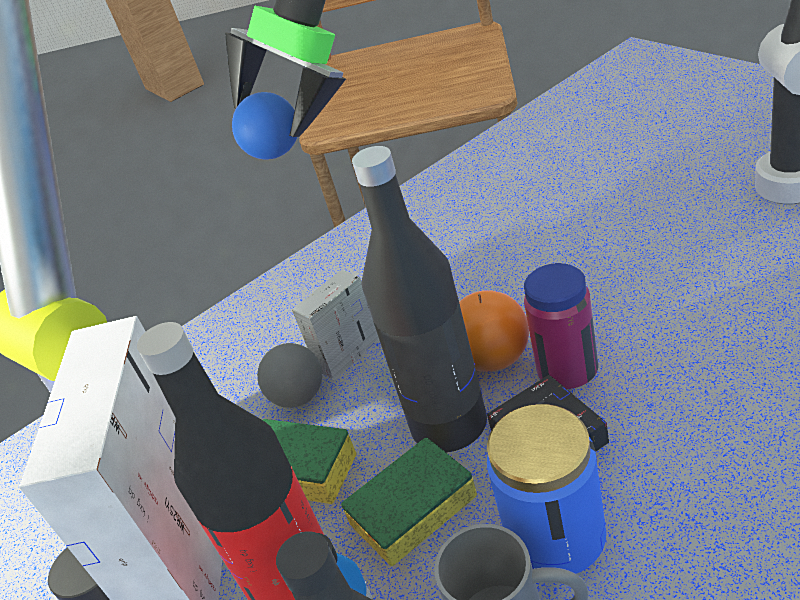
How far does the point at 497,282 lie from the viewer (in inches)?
38.53

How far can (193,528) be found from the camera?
0.719 m

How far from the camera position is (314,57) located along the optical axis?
2.670 ft

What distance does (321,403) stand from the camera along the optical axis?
2.933 feet

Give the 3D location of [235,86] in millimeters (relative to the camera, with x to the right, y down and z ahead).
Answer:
(-165, -214, 860)

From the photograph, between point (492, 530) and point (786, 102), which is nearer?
point (492, 530)

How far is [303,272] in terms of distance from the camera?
108.2 centimetres

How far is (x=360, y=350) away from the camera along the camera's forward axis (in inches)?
36.64

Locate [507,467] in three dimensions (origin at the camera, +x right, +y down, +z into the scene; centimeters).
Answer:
(7.8, 12.1, 62.0)

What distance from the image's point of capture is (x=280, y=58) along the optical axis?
3297 millimetres

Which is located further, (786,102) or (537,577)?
(786,102)

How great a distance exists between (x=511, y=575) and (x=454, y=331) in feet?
0.661

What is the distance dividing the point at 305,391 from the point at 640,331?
1.127 ft

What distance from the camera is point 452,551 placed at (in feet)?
2.092

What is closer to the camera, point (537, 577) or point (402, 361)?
point (537, 577)

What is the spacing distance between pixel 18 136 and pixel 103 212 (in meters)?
2.104

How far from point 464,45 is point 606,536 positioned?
1399 millimetres

